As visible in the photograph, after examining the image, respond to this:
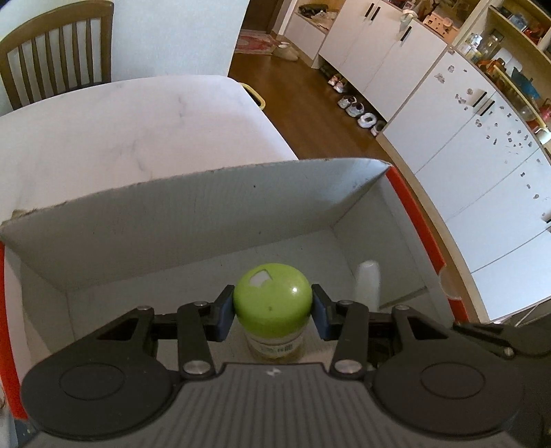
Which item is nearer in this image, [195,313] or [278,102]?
[195,313]

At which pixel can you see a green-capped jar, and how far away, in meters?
(272,296), 0.125 meters

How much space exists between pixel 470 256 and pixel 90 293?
6.246 feet

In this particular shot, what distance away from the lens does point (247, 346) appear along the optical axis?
0.19 metres

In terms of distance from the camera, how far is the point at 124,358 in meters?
0.06

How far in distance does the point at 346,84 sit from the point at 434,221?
1338 millimetres

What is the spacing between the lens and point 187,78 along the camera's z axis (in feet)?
1.07

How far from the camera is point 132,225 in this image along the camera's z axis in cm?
13.2

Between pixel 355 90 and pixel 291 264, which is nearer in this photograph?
pixel 291 264

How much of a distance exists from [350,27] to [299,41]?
0.70 meters

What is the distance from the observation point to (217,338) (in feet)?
0.32

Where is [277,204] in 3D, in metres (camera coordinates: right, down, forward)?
(0.003, -0.018, 0.184)

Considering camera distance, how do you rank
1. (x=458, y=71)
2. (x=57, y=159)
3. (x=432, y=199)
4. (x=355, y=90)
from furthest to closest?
(x=355, y=90), (x=432, y=199), (x=458, y=71), (x=57, y=159)

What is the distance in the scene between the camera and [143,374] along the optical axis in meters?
0.05

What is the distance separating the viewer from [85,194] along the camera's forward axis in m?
0.20

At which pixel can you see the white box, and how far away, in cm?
(213, 206), 15.4 cm

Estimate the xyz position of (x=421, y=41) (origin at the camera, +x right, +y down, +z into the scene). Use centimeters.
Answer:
(98.5, -124.5, 114.8)

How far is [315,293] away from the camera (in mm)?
134

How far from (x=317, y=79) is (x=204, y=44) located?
5.006 ft
